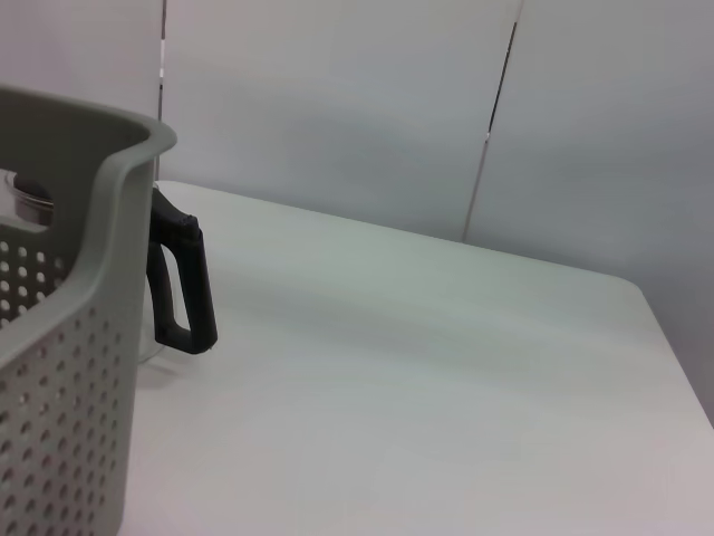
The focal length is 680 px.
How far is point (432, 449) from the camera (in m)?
0.431
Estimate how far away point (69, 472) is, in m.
0.245
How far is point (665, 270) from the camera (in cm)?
79.7
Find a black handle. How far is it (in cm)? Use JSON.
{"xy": [174, 229], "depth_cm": 41.5}
